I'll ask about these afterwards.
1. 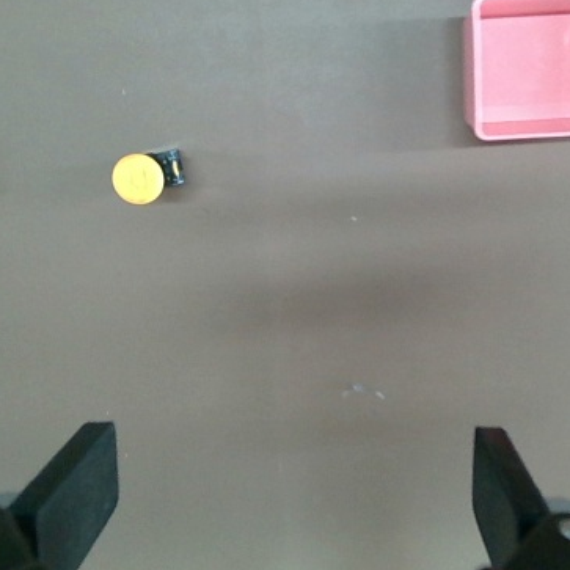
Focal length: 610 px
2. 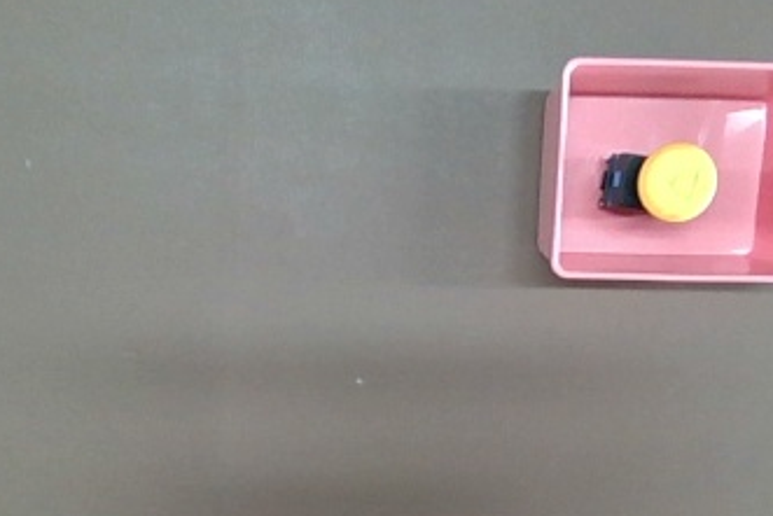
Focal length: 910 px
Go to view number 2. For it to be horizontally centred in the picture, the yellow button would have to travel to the left.
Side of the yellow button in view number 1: left.
